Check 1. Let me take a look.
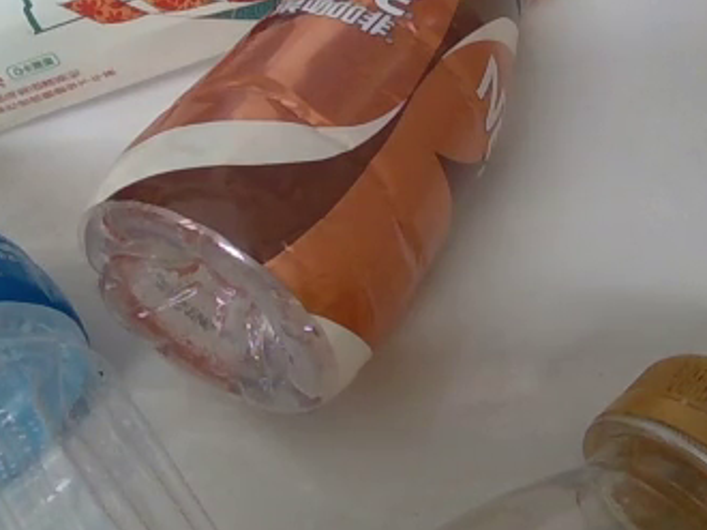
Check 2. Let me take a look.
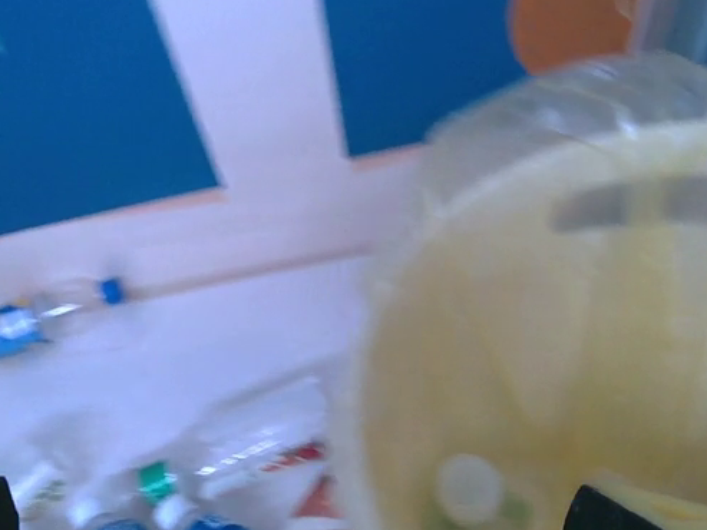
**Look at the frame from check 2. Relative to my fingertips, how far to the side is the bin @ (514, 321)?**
right 12.1 cm

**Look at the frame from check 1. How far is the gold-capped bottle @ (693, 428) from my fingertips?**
5.6 cm

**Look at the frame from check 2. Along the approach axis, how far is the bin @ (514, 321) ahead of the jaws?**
19.6 cm

